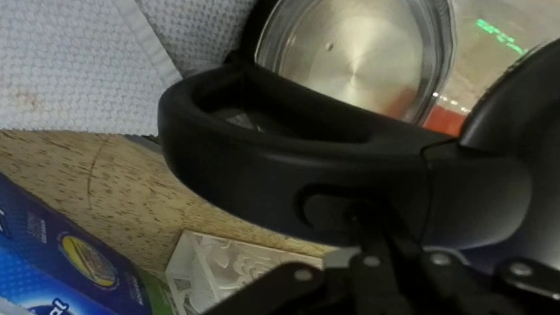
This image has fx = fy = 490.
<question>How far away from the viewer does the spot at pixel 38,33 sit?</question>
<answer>23.4 cm</answer>
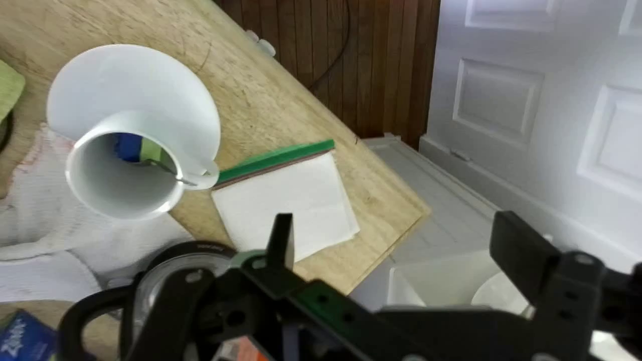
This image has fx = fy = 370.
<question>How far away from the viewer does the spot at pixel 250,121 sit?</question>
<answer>44.7 cm</answer>
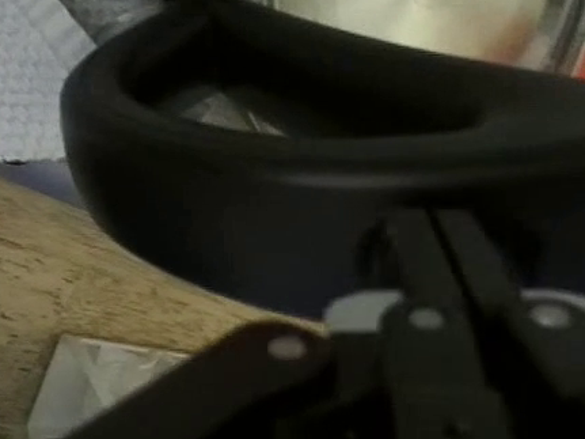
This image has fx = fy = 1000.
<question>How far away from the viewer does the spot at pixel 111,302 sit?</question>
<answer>35.0 cm</answer>
